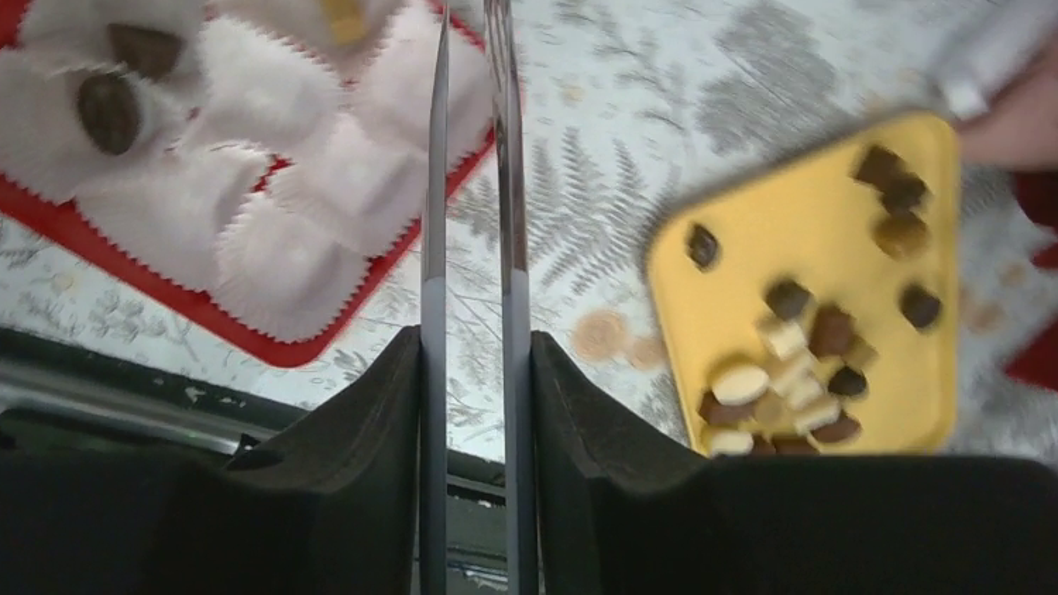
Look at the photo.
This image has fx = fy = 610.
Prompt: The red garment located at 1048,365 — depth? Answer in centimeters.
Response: About 50.0 cm from the camera.

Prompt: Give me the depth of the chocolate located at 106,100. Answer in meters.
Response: 0.269 m or so.

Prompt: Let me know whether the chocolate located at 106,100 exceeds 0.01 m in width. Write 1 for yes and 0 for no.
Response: 1

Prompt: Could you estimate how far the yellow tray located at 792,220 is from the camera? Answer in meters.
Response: I'd estimate 0.398 m.

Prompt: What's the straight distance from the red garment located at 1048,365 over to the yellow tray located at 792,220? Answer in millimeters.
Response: About 308 mm, straight-line.

